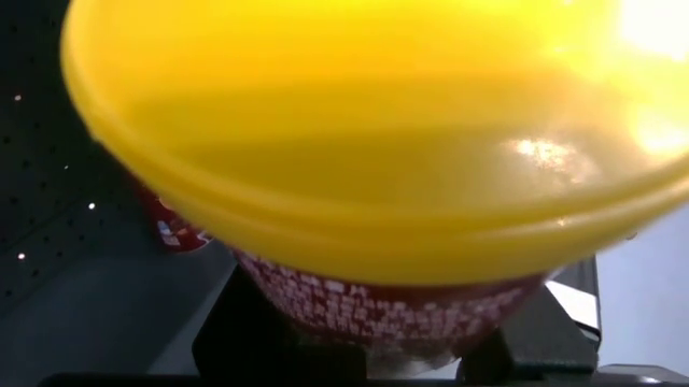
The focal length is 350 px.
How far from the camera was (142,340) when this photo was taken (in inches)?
12.25

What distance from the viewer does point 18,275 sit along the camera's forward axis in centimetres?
32.2

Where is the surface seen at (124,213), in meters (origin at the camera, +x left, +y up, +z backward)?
(0.256, -0.018, -0.406)

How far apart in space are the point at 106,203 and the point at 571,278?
0.606m

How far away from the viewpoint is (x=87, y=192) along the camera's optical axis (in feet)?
1.183

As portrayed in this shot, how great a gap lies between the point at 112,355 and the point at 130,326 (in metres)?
0.027

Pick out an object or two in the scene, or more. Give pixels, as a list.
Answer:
- yellow lid [355,140]

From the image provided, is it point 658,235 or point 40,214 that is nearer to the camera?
point 40,214

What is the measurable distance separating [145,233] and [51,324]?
4.53 inches

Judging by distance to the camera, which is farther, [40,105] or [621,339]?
[621,339]

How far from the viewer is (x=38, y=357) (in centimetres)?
29.7

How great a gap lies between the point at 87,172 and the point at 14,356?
0.567 feet

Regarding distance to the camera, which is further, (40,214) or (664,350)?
(664,350)

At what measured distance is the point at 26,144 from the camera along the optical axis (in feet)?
0.978

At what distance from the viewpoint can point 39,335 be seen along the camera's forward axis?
308 mm

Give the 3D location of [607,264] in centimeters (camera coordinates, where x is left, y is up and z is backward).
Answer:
(-40.3, -10.2, -53.0)

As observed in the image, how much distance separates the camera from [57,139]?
0.319 metres

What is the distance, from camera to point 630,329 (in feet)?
1.500
